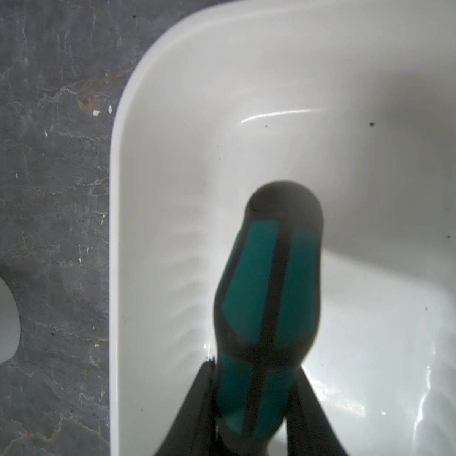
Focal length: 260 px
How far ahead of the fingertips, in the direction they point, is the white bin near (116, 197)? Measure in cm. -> 3.9
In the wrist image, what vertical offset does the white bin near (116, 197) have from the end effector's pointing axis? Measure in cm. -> up by 5.0
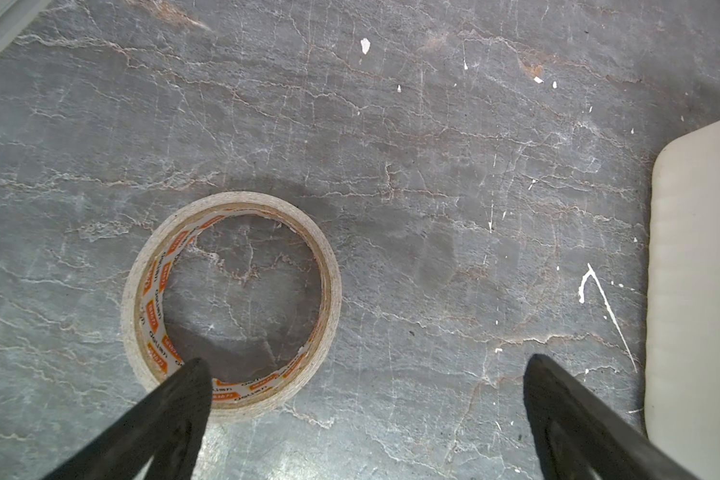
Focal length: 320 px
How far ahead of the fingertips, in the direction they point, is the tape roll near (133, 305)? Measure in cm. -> 3.9
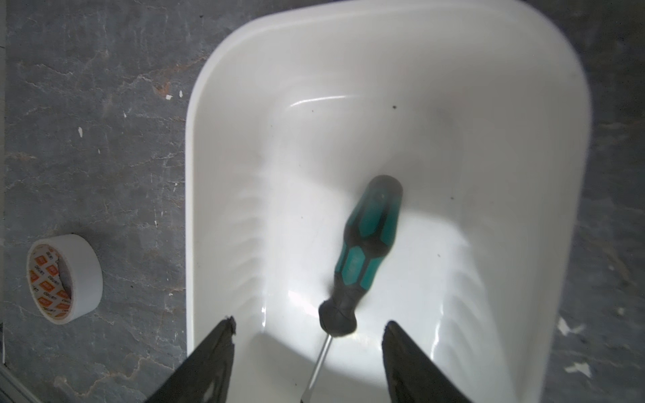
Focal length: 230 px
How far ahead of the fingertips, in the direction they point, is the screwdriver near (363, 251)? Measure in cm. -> 4.3
